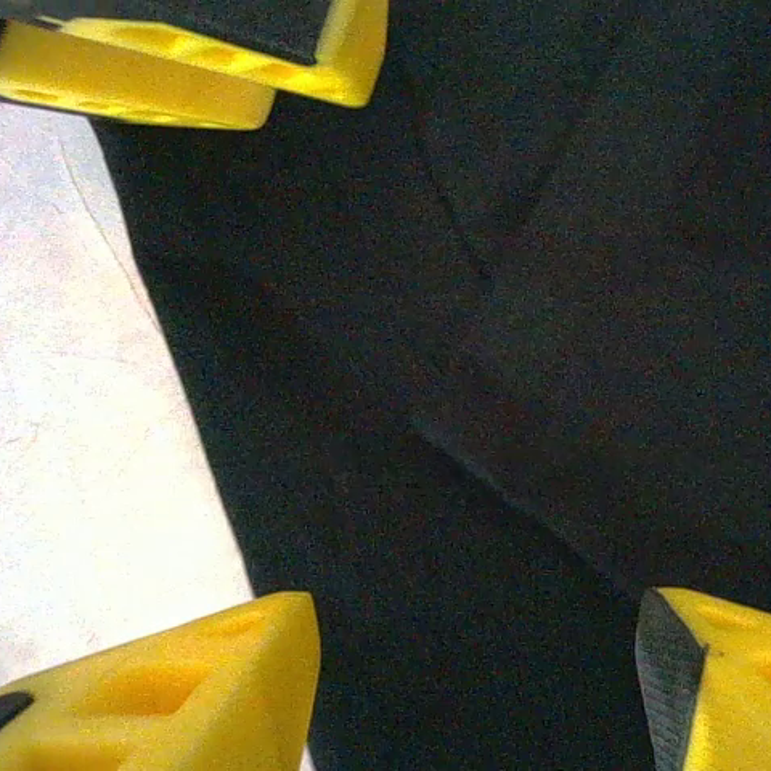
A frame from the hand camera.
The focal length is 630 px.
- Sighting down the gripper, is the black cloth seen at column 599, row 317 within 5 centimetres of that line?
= Yep.
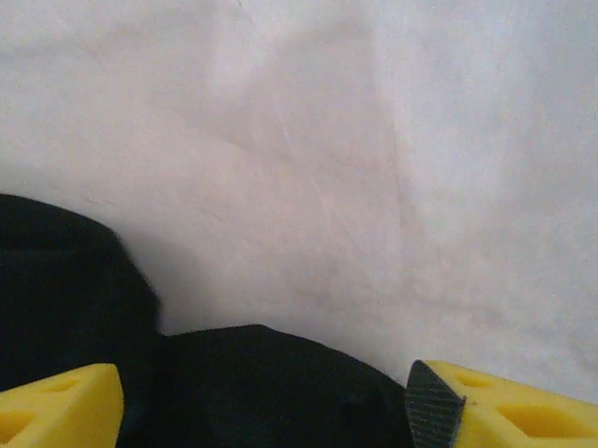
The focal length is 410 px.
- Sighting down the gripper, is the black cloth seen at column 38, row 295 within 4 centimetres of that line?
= Nope.
